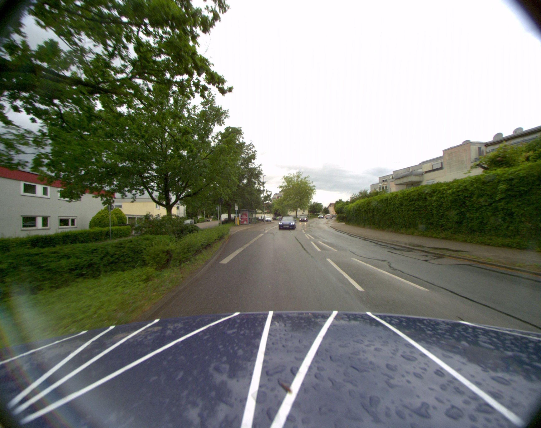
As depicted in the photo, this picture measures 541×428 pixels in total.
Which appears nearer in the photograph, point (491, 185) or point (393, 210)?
point (491, 185)

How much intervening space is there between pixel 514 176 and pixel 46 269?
1440 cm

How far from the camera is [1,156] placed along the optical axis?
3.00m

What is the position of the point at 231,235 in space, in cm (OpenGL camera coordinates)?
(-323, -159, -1541)

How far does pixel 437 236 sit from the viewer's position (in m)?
10.8

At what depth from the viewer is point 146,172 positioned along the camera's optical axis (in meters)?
10.8

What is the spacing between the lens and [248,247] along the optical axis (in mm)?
9886

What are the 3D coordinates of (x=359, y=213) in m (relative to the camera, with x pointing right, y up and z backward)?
(10.54, 0.27, -22.66)

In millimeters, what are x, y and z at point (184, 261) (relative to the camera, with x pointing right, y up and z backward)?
(-2457, -1268, -5373)

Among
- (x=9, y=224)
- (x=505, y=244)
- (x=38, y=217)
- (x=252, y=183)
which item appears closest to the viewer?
(x=505, y=244)

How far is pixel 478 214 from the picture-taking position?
28.8ft

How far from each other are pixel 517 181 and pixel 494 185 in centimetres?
79

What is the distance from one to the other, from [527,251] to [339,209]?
35.7 m

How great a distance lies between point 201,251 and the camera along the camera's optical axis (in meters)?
6.78

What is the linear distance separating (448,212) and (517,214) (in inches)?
117

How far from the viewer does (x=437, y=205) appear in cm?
1069

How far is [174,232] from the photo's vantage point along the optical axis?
9303mm

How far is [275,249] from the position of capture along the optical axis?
30.7 ft

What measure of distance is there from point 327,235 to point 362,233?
2.82 meters

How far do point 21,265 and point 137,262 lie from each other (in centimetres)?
205

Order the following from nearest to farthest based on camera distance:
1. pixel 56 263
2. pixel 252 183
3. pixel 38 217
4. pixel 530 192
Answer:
pixel 56 263
pixel 530 192
pixel 38 217
pixel 252 183

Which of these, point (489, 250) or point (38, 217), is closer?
point (489, 250)
